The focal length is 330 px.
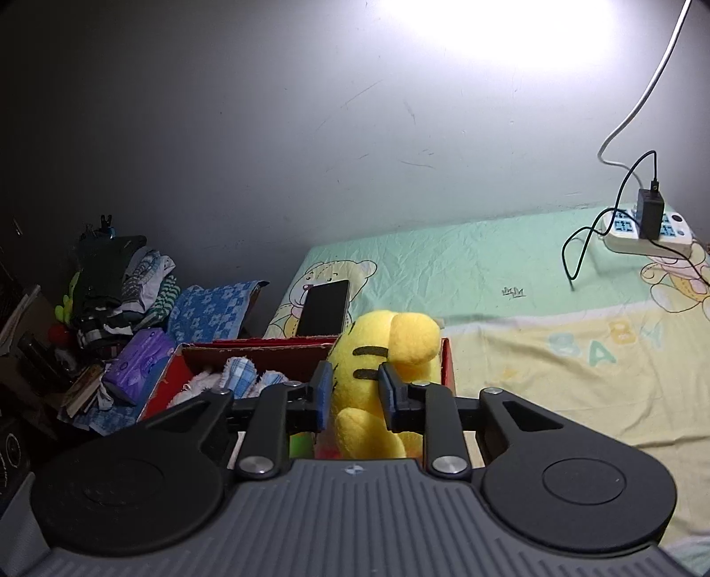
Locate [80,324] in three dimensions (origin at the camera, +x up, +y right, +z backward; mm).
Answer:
(-87, -653, -579)

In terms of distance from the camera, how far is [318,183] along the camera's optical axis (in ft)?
1.997

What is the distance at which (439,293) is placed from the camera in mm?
479

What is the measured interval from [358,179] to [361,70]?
20.3 cm

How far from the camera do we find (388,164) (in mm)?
558

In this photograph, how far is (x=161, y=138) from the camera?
1.919 feet

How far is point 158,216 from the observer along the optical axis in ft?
2.410

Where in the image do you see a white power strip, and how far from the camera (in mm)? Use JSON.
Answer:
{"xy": [627, 243], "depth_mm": 382}

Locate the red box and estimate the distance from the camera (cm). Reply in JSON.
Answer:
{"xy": [168, 377], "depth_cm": 32.1}

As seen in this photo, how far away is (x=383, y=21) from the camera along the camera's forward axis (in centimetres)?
38.6

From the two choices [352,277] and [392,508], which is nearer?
[392,508]

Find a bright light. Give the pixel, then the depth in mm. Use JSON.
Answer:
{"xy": [498, 27], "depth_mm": 352}

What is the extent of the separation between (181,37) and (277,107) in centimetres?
26.1

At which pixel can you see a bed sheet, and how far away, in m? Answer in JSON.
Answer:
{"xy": [511, 266], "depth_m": 0.466}

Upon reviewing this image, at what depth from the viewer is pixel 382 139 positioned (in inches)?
20.76

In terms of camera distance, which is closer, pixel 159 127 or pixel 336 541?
pixel 336 541

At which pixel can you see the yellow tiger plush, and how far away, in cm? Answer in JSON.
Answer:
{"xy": [381, 351], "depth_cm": 13.9}

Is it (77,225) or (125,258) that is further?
(77,225)

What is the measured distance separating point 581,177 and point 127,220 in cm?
109.9

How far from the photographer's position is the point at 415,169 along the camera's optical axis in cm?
55.3

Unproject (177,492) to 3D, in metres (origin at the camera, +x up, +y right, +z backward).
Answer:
(-0.036, -0.031, -0.043)

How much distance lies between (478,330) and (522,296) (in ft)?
0.281
